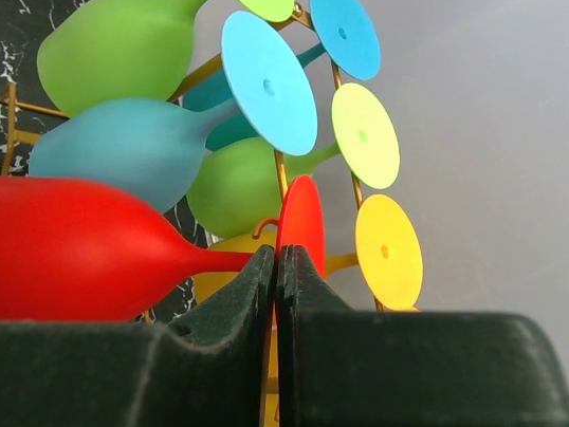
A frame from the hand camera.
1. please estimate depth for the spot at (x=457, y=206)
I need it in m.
0.40 metres
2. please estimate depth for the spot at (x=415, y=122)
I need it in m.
0.43 metres
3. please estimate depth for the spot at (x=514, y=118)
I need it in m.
0.37 metres
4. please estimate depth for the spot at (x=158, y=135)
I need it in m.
0.23 metres
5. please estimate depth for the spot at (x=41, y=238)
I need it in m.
0.17 metres
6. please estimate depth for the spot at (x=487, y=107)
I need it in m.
0.38 metres
